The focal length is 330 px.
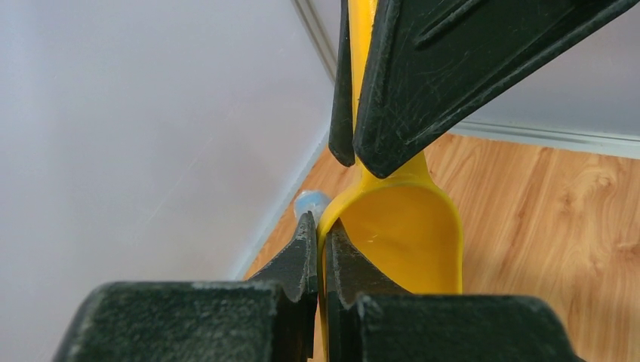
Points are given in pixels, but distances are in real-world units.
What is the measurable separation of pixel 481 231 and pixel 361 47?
515 mm

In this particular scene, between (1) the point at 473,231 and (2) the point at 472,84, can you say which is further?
(1) the point at 473,231

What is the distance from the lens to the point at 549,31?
0.086m

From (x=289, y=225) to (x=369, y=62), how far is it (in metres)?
0.649

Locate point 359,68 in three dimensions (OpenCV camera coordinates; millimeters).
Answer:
(12, -40, 113)

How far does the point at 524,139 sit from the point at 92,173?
0.742 metres

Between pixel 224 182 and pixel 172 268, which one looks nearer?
pixel 172 268

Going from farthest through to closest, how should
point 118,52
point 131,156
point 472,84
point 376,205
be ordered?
1. point 131,156
2. point 118,52
3. point 376,205
4. point 472,84

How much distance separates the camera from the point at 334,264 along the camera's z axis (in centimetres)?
9.1

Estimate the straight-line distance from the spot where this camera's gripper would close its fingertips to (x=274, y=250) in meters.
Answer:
0.574

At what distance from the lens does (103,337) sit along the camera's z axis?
31 mm

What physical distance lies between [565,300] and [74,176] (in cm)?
70.0

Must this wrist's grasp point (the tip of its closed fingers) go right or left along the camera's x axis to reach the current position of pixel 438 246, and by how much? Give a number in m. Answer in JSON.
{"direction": "right", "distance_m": 0.049}

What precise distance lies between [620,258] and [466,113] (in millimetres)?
528

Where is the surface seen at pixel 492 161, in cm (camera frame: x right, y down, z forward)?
(31.2, -4.2, 60.8)

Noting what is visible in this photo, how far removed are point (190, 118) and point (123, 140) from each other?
114 mm

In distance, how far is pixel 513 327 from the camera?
0.032 m

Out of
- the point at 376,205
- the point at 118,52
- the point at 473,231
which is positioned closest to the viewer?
the point at 376,205

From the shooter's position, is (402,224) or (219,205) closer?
(402,224)

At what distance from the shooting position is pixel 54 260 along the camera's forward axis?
0.447 meters

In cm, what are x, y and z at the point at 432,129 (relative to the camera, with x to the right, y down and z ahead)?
(2.9, -1.5, 9.0)

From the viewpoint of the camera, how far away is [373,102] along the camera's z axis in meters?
0.086

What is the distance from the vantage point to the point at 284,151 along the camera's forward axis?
0.755 m

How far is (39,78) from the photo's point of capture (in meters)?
0.400

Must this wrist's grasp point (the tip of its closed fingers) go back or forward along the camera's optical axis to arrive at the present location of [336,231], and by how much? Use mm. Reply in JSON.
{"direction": "back", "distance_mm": 29}

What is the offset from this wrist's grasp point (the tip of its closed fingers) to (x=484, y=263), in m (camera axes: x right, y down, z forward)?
(0.253, 0.109, 0.366)

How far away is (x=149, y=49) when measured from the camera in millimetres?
489
